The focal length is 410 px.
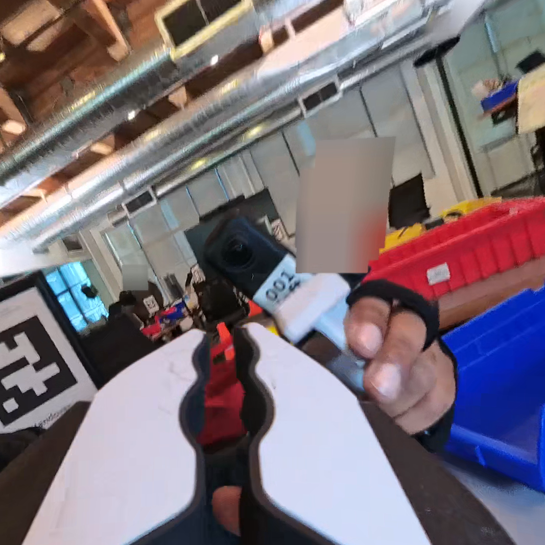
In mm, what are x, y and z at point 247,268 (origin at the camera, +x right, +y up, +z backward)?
(-21, -3, -294)

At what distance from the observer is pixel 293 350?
0.367 ft

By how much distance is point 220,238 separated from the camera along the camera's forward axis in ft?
0.953

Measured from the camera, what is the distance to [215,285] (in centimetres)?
497.3

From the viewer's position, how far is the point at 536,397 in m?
0.529

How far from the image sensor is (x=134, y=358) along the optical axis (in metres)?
1.228

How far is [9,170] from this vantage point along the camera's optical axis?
389.5cm

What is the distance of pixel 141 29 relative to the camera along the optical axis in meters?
4.305

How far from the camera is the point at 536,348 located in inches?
23.93

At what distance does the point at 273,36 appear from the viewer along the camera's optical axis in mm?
5759
